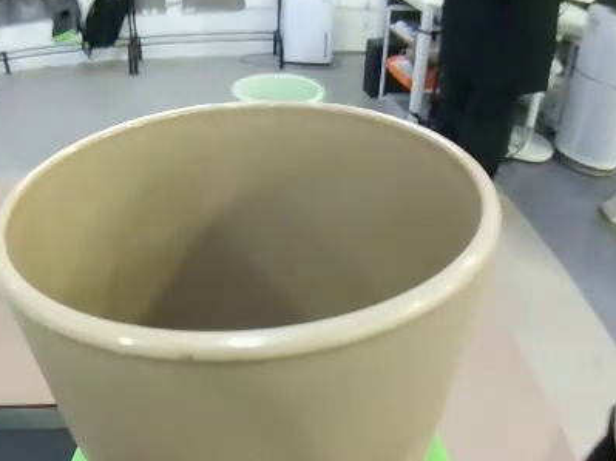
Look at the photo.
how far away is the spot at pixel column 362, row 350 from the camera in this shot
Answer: 6.1 centimetres
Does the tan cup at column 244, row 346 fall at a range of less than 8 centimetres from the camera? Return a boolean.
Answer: true
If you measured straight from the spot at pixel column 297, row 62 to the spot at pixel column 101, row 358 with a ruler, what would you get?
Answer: 387.4 centimetres
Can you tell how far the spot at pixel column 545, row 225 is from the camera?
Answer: 228.7 centimetres
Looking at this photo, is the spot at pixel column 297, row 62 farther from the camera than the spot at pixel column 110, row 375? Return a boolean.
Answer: true
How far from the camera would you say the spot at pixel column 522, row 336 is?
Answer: 173.0 centimetres
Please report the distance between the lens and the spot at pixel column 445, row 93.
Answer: 210.2 centimetres
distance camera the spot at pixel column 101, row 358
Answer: 5.9 centimetres
